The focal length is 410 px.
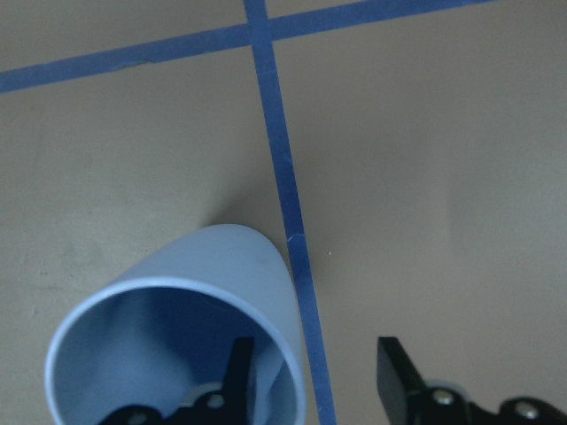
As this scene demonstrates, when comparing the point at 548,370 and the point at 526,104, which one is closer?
the point at 526,104

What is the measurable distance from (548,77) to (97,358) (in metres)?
0.23

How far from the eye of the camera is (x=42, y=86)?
0.21m

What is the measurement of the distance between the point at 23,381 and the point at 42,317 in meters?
0.05

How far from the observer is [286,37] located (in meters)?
0.20

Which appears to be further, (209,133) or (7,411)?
(7,411)

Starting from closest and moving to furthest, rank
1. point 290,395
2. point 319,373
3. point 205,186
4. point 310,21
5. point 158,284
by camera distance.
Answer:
point 158,284 → point 290,395 → point 310,21 → point 205,186 → point 319,373

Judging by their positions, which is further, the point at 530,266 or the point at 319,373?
the point at 319,373

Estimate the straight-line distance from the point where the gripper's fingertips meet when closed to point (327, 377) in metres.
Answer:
0.09

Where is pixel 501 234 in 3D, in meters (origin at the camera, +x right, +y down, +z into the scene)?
(0.111, 0.011, 0.212)

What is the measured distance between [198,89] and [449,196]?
0.448 feet

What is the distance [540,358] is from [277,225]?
0.536 ft

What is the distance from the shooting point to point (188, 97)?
0.20 metres

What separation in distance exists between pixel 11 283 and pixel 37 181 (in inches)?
2.54

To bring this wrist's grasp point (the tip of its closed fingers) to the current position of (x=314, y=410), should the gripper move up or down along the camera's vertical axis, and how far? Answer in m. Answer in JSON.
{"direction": "down", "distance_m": 0.059}

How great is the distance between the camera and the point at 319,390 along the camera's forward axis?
0.24m

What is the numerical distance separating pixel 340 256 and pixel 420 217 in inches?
1.79

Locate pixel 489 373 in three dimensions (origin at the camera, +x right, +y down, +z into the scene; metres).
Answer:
(0.115, 0.090, 0.231)

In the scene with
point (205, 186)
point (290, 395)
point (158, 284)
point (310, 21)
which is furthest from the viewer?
point (205, 186)

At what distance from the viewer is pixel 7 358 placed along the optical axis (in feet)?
0.81

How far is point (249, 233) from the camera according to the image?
7.70 inches

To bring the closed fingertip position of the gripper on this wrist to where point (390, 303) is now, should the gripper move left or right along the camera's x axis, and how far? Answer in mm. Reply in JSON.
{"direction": "right", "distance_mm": 45}

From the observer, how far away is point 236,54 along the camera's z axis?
19.8 cm

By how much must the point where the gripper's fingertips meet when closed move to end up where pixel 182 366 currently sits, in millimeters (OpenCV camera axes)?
(-58, 11, 24)

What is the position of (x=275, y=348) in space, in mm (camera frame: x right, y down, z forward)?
(-4, 61, 186)

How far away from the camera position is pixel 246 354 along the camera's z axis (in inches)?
5.52

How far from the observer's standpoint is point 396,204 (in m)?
0.21
